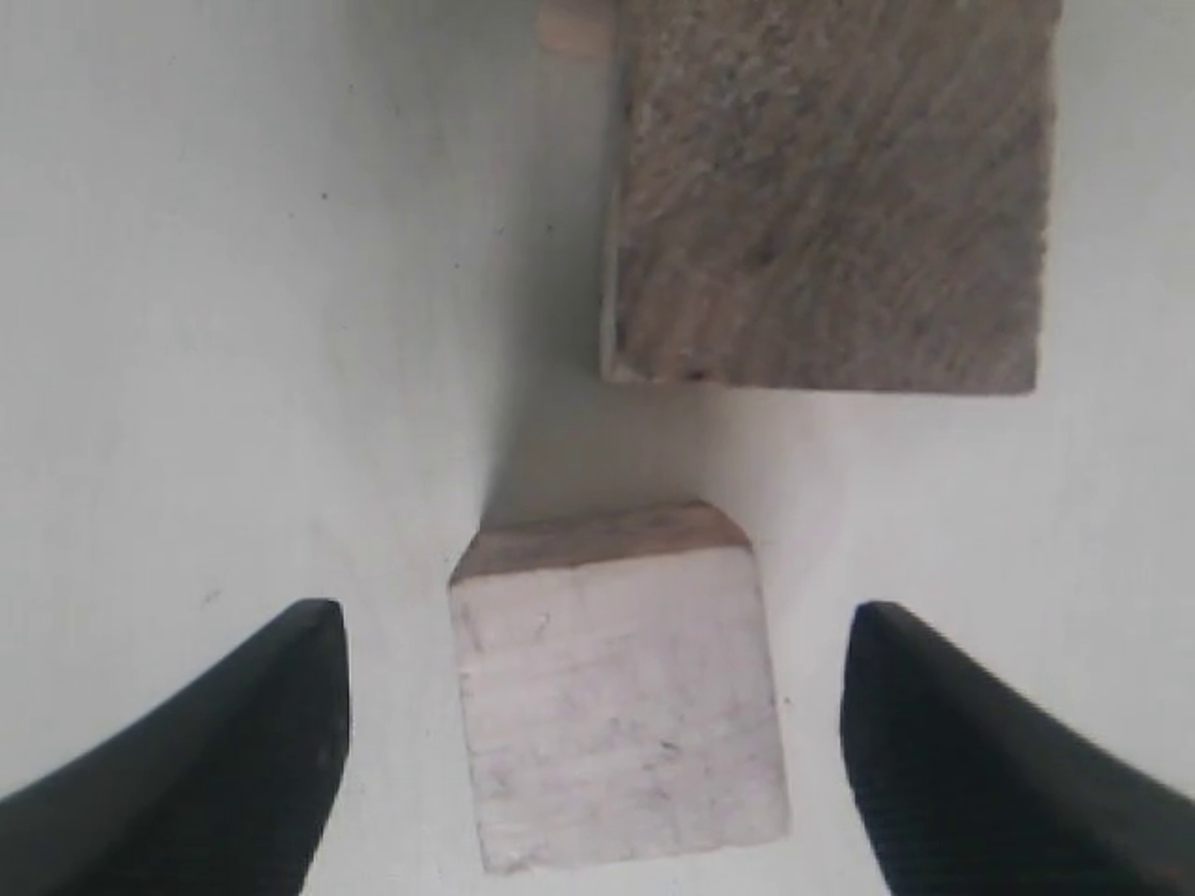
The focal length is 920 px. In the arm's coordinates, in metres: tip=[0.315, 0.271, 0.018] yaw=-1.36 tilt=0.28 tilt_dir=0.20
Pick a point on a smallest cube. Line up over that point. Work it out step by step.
Smallest cube: pixel (618, 684)
Where the gripper would land: (590, 661)
Error right in the picture ≈ 0.003 m
Error up in the picture ≈ 0.003 m
Picture right, in the arm's axes = (cos(yaw), sin(yaw)) = (cos(-1.36), sin(-1.36)) = (0.209, -0.978)
Picture up, in the arm's axes = (-sin(yaw), cos(yaw)) = (0.978, 0.209)
Move = error right × picture right + error up × picture up = 0.003 × (0.209, -0.978) + 0.003 × (0.978, 0.209) = (0.004, -0.002) m
Goal = tip + move = (0.315, 0.271) + (0.004, -0.002) = (0.319, 0.269) m
Distance to move = √(0.004² + (-0.002)²) = 0.004 m
Lined up already (within 0.02 m)? 0.004 < 0.02, so yes
